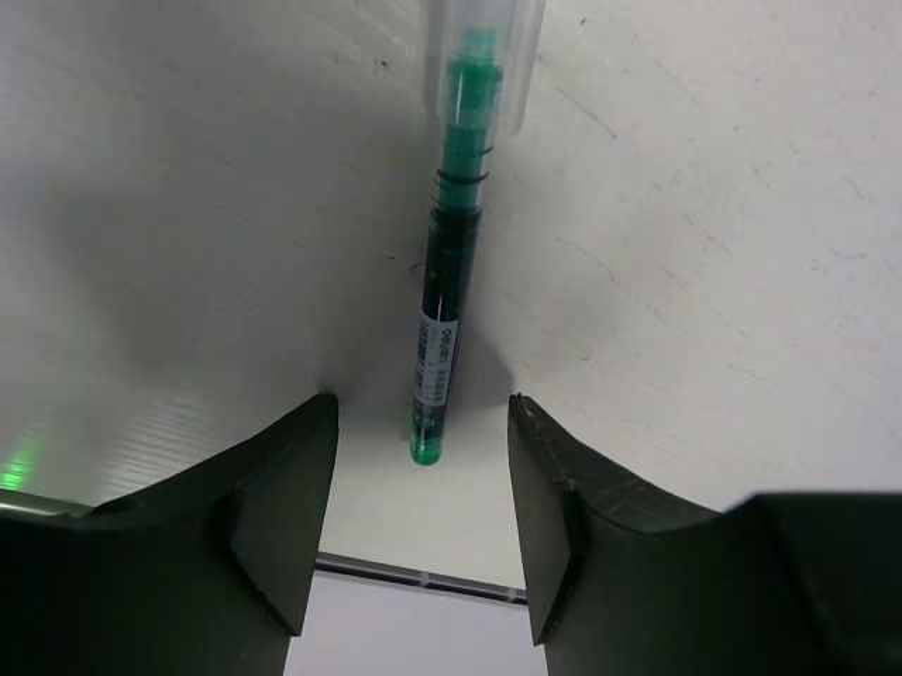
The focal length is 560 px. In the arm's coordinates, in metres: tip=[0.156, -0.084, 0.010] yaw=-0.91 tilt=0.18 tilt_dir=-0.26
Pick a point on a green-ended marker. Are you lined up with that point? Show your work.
Green-ended marker: pixel (484, 41)
Where the gripper would land: (420, 405)
Gap right in the picture ~ 0.012 m
Gap up in the picture ~ 0.091 m
Picture right, in the arm's axes = (cos(yaw), sin(yaw)) = (cos(-0.91), sin(-0.91)) = (0.614, -0.790)
Picture up, in the arm's axes = (-sin(yaw), cos(yaw)) = (0.790, 0.614)
Move = gap right * picture right + gap up * picture up = 0.012 * (0.614, -0.790) + 0.091 * (0.790, 0.614) = (0.079, 0.046) m
Target = tip + move = (0.156, -0.084) + (0.079, 0.046) = (0.235, -0.038) m
Distance to move = sqrt(0.079**2 + 0.046**2) = 0.091 m
Lined up (within 0.02 m)? 0.091 >= 0.02, so no
